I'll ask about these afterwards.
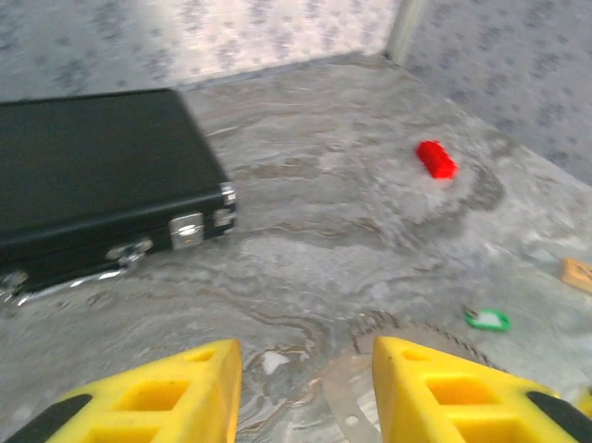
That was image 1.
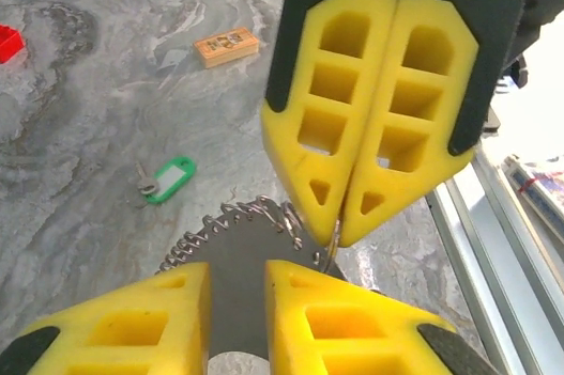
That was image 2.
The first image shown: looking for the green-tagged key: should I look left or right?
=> right
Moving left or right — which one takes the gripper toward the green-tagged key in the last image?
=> left
